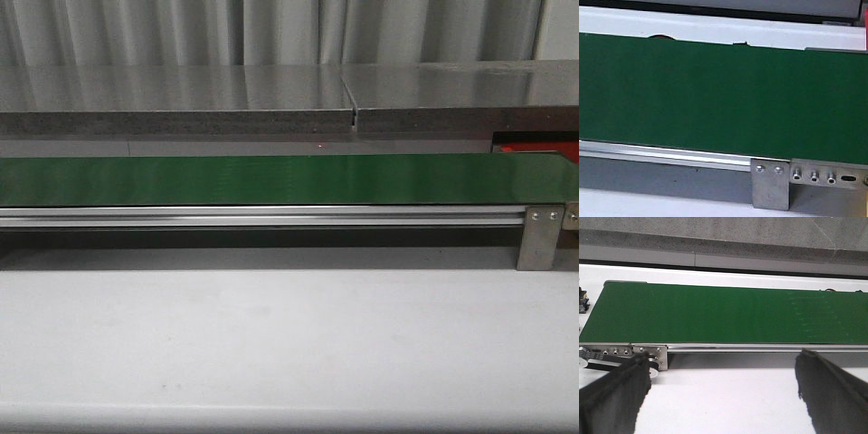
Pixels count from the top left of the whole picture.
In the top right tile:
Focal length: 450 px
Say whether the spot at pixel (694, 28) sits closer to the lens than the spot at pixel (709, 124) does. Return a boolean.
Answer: False
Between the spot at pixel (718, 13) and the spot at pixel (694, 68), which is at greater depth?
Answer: The spot at pixel (718, 13) is more distant.
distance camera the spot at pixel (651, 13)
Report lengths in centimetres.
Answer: The camera is 66.5 cm from the spot at pixel (651, 13).
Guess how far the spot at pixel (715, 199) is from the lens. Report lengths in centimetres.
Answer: Around 42.6 cm.
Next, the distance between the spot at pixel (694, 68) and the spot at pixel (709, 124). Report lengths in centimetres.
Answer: Looks like 7.9 cm.
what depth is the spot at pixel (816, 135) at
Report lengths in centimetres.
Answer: I'd estimate 38.0 cm.
